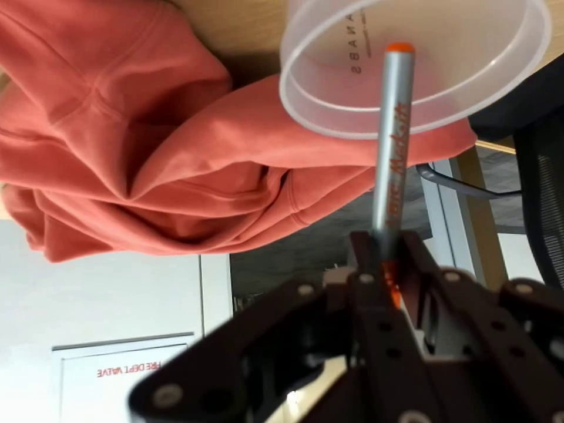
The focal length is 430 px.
- Distance from the orange pen @ (x=395, y=135) to the spot at (x=152, y=332) in inches?
- About 105in.
- Measure the straight-line distance from the spot at (x=399, y=194) to the spot at (x=199, y=171). Report lengths in inches.
- About 8in.
- Camera distance of the orange pen @ (x=395, y=135) in inches?
- About 6in.
- how far away is the spot at (x=9, y=343) from the camera in this shot
Report lengths in inches.
- About 89in.
- From where this photo was taken, how far away is the spot at (x=372, y=181) in inches?
- About 16in.
- Tell me how far into the scene the spot at (x=392, y=87) sits, measured from the camera. Report lengths in inches.
- About 6in.
